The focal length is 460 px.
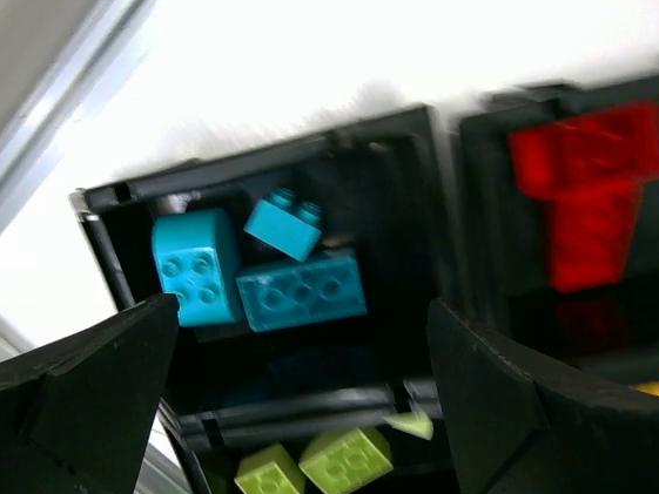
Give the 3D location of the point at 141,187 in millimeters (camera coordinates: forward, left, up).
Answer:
(180, 74, 24)

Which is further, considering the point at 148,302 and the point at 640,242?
the point at 640,242

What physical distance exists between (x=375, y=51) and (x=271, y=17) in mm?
55

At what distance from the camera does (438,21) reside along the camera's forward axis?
232 mm

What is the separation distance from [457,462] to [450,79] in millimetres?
189

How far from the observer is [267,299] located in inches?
9.81

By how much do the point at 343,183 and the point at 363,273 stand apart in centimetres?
5.3

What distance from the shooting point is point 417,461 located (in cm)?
30.0

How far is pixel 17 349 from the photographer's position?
31.5cm

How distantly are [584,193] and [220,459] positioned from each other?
0.832 ft

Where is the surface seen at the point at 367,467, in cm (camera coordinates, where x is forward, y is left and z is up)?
(27.7, -2.3, -13.4)

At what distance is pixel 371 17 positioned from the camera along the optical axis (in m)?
0.23

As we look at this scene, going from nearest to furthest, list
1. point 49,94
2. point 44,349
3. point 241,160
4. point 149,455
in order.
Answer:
point 44,349, point 241,160, point 49,94, point 149,455

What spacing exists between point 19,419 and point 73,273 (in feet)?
0.78

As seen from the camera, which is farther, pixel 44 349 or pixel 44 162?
pixel 44 162

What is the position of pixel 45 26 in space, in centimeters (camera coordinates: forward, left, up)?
(25.3, 15.9, 12.3)

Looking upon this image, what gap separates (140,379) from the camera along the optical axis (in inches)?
4.71

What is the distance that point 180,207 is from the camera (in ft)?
0.85

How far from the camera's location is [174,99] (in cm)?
24.8

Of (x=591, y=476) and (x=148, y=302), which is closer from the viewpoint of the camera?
(x=591, y=476)

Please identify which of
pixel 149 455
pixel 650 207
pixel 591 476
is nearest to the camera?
pixel 591 476

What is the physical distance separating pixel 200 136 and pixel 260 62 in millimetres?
51

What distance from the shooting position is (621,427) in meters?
0.05
